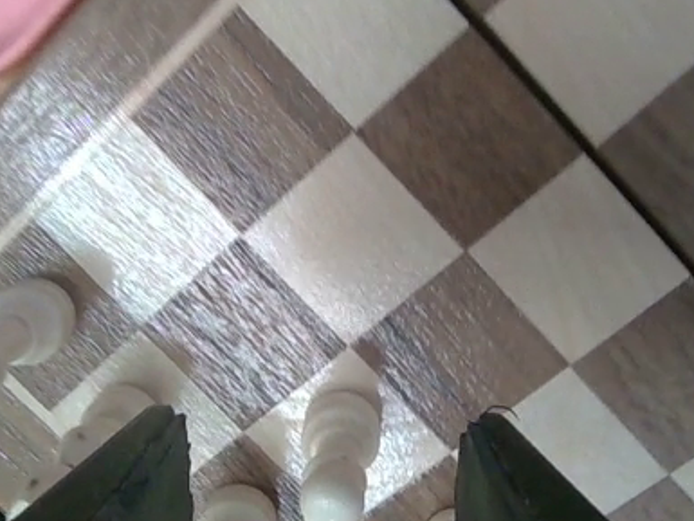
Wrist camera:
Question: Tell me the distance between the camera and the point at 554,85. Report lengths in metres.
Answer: 0.123 m

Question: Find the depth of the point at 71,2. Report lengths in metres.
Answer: 0.136 m

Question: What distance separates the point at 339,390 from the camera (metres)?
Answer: 0.145 m

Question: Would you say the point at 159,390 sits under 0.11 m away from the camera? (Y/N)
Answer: N

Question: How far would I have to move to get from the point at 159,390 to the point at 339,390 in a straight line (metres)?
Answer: 0.038 m

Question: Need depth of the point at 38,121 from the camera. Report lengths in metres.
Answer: 0.132 m

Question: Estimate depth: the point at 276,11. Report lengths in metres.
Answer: 0.122 m

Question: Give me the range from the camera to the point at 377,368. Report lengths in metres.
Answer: 0.143 m

